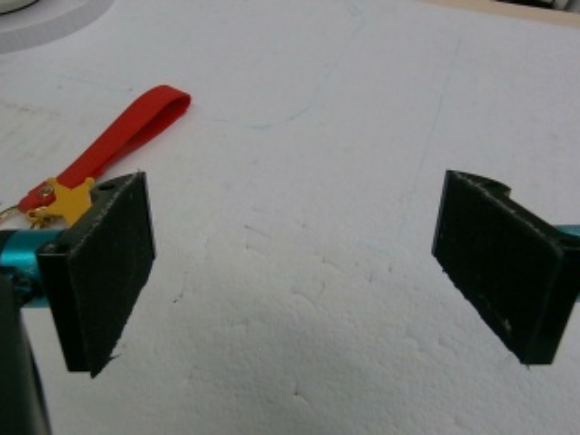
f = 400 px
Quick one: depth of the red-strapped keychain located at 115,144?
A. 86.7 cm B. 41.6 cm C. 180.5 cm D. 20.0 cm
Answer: D. 20.0 cm
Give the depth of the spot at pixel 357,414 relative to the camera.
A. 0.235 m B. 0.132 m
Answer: B. 0.132 m
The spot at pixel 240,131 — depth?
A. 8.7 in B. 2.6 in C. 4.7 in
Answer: A. 8.7 in
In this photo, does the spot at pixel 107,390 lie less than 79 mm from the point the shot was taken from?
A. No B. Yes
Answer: A. No
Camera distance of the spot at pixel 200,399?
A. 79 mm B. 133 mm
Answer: B. 133 mm
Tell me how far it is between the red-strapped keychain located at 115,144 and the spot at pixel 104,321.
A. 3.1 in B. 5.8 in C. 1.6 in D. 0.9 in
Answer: B. 5.8 in
